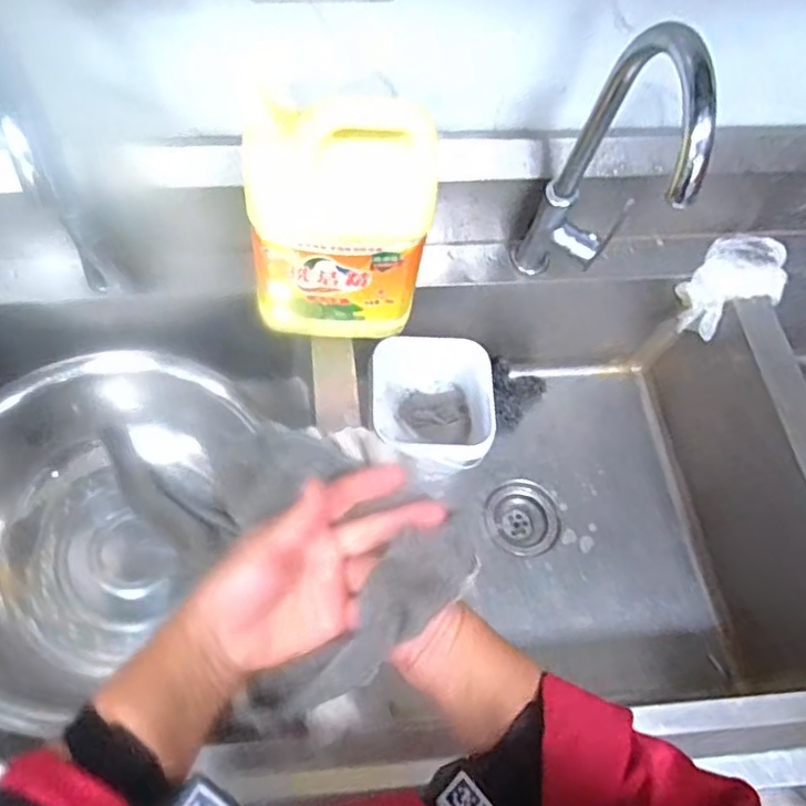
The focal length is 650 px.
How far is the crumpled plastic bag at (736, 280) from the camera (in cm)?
90.9
